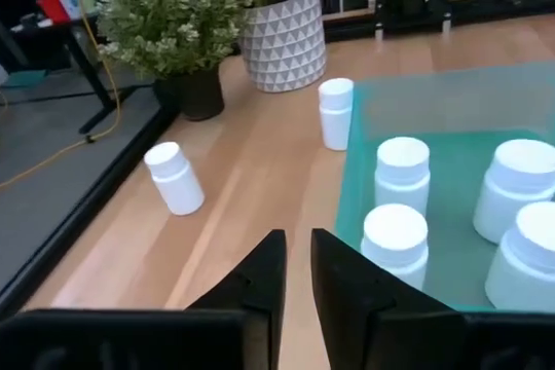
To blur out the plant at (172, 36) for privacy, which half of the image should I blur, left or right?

Left.

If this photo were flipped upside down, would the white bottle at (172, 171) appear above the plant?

Yes.

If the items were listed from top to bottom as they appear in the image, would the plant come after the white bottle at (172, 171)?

No.

